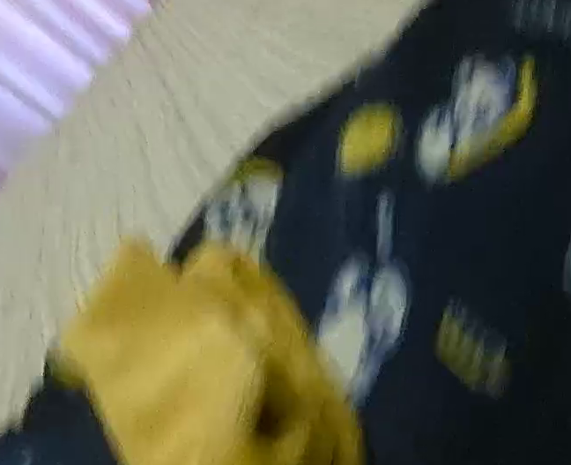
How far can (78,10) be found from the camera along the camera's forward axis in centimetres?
167.6

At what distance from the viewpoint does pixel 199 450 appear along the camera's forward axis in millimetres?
137

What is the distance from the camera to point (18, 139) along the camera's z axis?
1.805m

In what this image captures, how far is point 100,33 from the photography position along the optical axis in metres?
1.715
